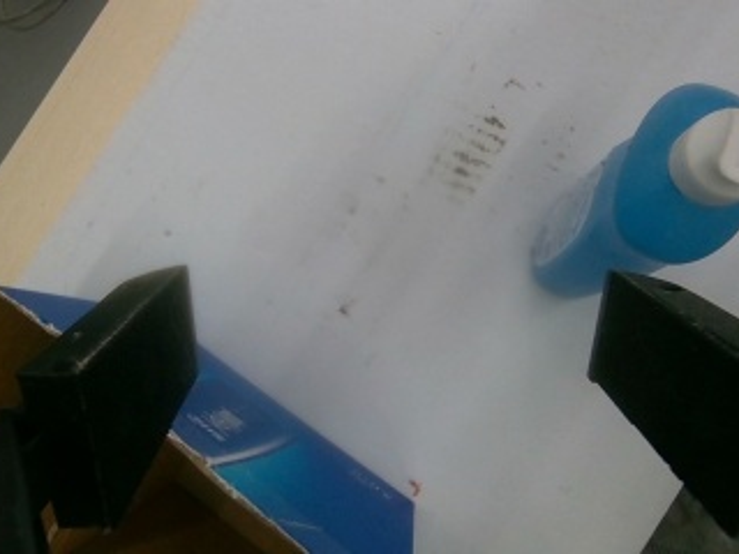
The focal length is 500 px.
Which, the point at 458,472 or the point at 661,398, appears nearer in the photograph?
the point at 661,398

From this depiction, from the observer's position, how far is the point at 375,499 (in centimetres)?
31.0

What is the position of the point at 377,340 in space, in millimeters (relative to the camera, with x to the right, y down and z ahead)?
(5, 47, 369)

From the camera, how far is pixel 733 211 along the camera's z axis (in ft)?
0.642

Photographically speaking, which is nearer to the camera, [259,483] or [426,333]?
[259,483]

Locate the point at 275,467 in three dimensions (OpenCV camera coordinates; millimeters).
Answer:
(-49, 99, 257)

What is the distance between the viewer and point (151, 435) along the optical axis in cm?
8.1

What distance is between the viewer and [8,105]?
122.0 cm

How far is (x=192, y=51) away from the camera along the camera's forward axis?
0.409 metres

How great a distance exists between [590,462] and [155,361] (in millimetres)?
343

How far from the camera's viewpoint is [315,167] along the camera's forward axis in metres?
0.388

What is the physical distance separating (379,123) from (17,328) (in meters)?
0.278

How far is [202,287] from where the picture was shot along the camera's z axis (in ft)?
1.267

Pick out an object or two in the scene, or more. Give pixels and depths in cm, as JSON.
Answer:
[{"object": "blue bottle", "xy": [652, 192], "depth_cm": 20.3}]

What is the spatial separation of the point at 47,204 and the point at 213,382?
242mm

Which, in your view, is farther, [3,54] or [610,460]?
[3,54]

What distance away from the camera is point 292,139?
0.393 meters

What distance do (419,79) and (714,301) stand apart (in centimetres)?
26.3
